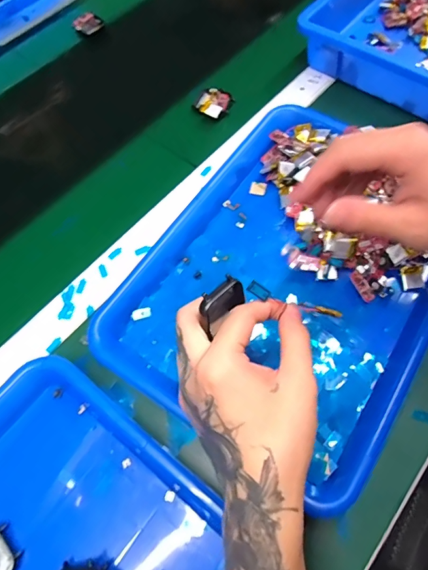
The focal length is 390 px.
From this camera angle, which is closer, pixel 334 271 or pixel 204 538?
pixel 204 538

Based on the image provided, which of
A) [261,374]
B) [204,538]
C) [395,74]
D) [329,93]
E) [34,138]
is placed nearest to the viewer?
[261,374]

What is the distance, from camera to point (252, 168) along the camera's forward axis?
0.424m

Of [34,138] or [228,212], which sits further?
[34,138]

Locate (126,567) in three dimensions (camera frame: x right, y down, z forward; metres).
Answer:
(-0.060, 0.200, 0.308)

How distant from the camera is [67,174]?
110.6 cm

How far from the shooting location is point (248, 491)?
0.220 m

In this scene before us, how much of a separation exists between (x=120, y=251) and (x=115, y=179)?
314 mm

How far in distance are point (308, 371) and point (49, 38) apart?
2.373 feet

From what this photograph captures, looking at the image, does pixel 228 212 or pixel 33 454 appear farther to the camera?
pixel 228 212

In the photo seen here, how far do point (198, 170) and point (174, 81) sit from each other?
1027 mm

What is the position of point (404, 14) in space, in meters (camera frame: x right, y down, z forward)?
(0.250, -0.357, 0.470)

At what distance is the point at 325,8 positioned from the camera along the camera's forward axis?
1.666 ft

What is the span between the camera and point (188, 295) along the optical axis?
37.5 centimetres

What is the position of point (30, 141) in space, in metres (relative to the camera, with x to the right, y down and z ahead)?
(-0.448, -0.359, 1.016)

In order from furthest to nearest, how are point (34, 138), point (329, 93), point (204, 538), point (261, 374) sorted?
point (34, 138) > point (329, 93) > point (204, 538) > point (261, 374)

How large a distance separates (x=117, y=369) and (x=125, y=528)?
0.374 feet

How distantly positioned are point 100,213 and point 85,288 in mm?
329

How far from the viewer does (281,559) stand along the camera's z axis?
0.210 metres

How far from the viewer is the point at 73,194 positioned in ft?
2.210

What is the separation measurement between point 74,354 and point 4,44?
501 millimetres

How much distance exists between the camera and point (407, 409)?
0.313 metres

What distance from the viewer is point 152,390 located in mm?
327
